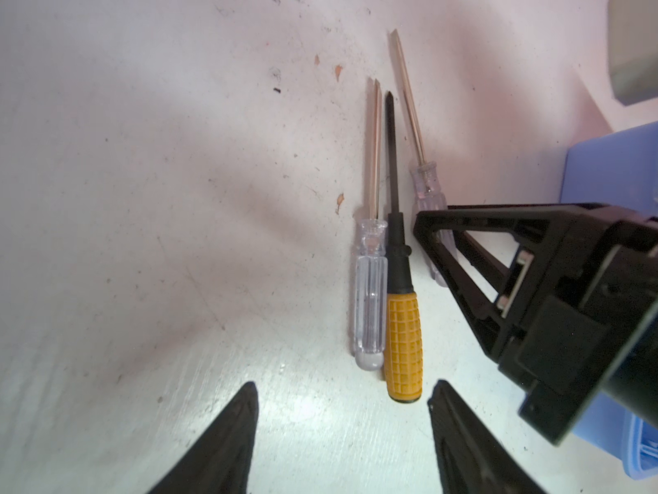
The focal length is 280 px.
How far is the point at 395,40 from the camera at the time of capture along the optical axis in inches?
6.33

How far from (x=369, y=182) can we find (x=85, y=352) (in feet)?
0.457

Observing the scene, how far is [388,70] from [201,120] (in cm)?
10.9

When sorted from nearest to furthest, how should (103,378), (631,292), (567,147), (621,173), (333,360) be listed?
1. (631,292)
2. (103,378)
3. (333,360)
4. (621,173)
5. (567,147)

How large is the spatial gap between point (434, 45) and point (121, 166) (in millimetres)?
189

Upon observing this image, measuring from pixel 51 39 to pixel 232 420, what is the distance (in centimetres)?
12.8

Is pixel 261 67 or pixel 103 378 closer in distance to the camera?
pixel 103 378

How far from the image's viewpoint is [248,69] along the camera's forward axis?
0.124 m

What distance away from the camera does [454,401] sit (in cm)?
8.0

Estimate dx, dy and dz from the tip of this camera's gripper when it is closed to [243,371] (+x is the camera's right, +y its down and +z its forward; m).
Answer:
(-0.042, 0.003, 0.032)

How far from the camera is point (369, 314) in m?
0.143

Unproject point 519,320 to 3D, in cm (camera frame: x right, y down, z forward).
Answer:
(7.6, 2.7, 10.6)

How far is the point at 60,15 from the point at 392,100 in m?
0.141

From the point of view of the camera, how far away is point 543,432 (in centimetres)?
9.0

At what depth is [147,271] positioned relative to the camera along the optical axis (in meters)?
0.109

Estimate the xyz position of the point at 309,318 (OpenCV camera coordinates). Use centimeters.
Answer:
(-0.9, 3.4, 14.1)

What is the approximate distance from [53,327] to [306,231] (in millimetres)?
97

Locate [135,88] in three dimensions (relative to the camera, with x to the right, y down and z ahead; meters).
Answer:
(-0.072, -0.055, 0.106)

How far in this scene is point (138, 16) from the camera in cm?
10.5

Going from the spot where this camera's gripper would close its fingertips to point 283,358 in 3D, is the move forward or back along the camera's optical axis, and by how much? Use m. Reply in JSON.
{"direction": "forward", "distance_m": 0.041}

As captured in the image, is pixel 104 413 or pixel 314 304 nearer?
pixel 104 413

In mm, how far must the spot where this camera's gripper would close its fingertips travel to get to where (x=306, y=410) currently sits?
57

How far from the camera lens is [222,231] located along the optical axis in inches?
4.76

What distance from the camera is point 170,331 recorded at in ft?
0.372

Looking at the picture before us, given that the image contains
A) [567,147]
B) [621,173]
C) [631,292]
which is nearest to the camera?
[631,292]

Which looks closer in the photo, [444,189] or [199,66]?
[199,66]

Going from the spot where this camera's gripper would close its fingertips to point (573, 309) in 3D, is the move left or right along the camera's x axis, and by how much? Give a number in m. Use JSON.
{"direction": "right", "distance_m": 0.071}
